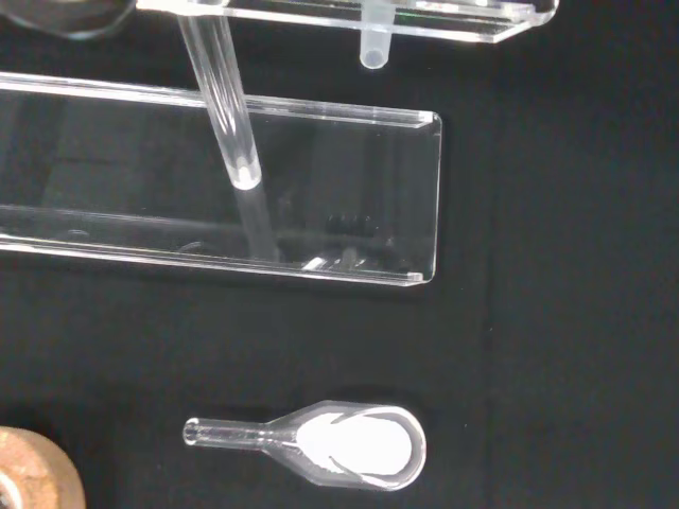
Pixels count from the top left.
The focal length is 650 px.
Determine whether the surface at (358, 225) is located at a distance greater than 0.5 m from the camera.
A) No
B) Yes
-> A
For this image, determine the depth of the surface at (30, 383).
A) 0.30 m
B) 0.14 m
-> A
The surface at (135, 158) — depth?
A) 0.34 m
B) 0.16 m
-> A
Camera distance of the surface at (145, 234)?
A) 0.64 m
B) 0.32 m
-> B
